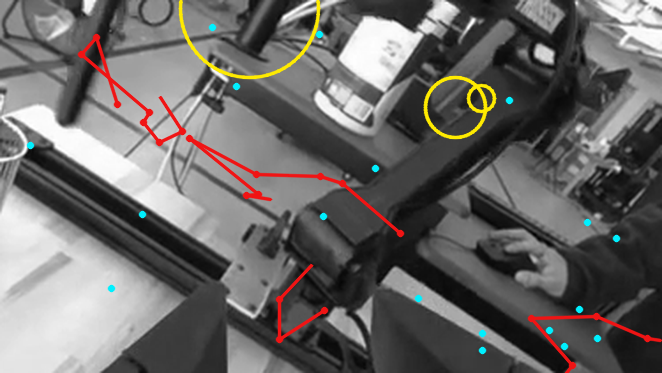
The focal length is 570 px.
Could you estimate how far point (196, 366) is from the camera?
I'd estimate 0.070 m.
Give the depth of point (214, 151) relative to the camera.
That's 2.945 m.
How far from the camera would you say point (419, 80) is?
That's 0.863 m.
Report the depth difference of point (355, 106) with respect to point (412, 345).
0.728 m behind.
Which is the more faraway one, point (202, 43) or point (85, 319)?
point (202, 43)
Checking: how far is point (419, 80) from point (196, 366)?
Close to 0.824 m.
